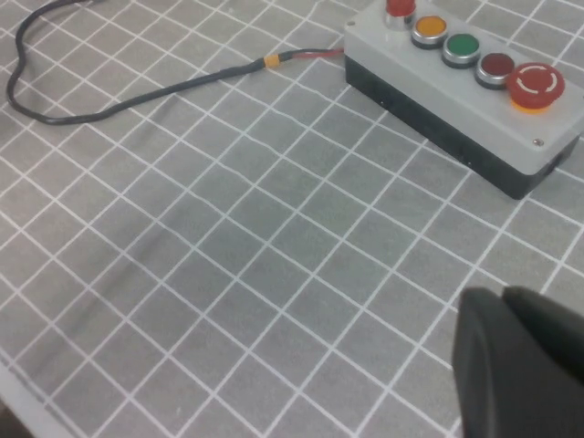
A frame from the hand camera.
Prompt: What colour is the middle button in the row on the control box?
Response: Green

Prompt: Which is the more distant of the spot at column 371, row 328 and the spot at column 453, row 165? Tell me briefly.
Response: The spot at column 453, row 165 is more distant.

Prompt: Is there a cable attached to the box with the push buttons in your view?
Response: Yes, there is.

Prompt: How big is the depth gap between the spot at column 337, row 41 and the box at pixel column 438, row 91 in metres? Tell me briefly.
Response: That's about 0.134 m.

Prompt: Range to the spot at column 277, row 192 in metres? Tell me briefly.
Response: Estimated at 0.481 m.

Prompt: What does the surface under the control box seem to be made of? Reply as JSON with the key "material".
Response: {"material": "tile"}

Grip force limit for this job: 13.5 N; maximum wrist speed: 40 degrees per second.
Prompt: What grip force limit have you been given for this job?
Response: 13.5 N

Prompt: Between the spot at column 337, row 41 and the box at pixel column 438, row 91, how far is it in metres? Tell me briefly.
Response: Around 0.172 m.

